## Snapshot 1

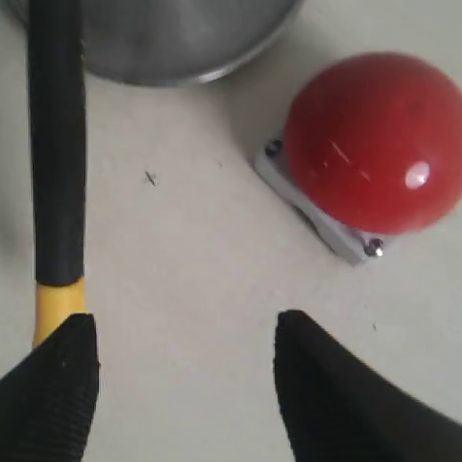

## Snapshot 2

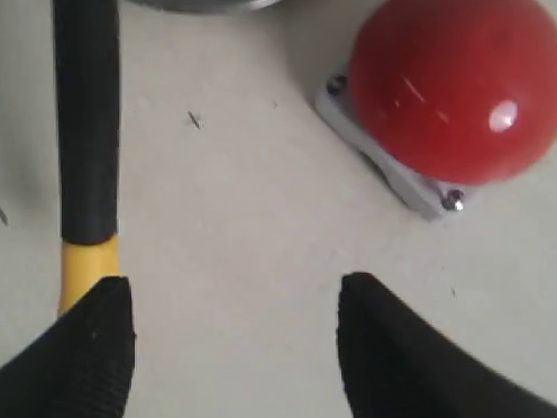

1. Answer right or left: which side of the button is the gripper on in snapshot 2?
left
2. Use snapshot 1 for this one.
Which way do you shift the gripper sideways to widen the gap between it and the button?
left
